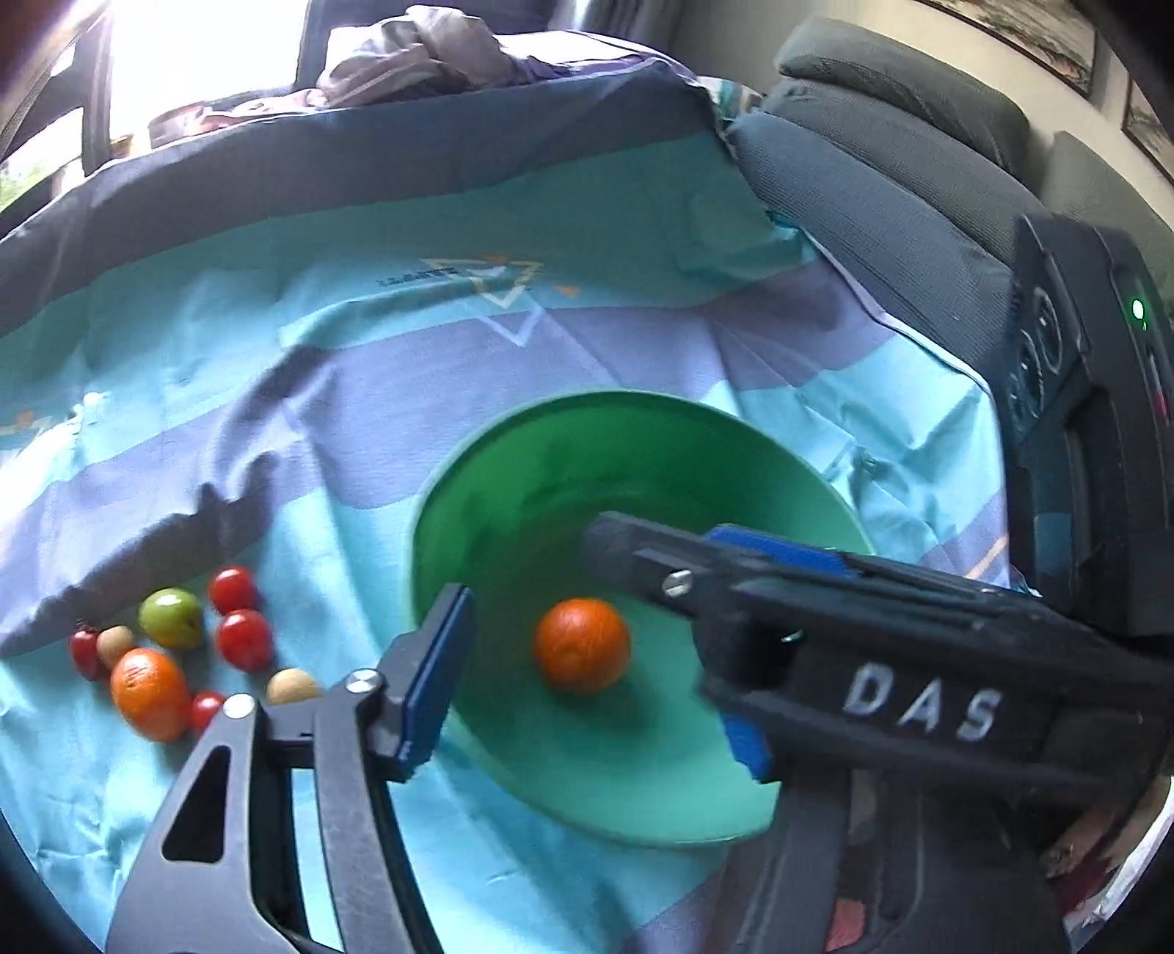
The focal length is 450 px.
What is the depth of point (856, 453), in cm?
37.1
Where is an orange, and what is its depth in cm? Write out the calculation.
Pixel: (582, 644)
Endpoints: (532, 645), (631, 645)
Size in the image = 631 − 532 = 99 px
True size ≈ 4.0 cm
Depth = focal length × true size ÷ size in the image = 450 × 4.0 ÷ 99 = 18.2 cm
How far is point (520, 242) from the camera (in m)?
0.490
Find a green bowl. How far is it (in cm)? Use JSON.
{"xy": [660, 400], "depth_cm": 22.0}
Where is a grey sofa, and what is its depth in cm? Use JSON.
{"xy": [880, 147], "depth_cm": 50.7}
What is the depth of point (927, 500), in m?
0.385
